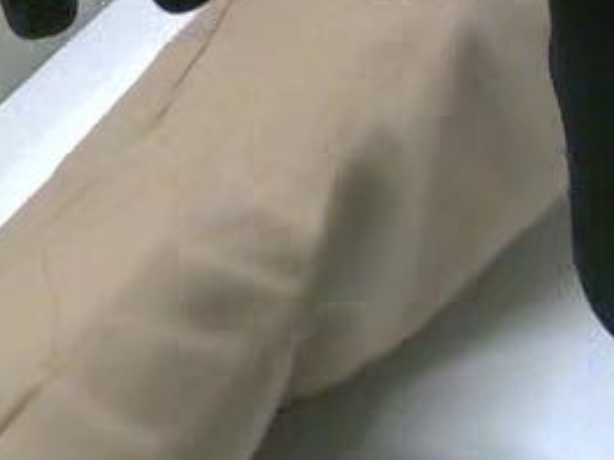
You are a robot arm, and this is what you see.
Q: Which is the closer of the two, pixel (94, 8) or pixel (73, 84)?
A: pixel (73, 84)
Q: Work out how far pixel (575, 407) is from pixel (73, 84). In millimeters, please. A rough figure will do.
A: roughly 527 millimeters
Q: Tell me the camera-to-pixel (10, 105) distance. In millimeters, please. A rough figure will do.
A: roughly 749 millimeters
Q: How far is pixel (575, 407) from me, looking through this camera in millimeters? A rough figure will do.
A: roughly 262 millimeters
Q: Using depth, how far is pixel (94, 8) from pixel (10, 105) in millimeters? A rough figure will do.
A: roughly 126 millimeters
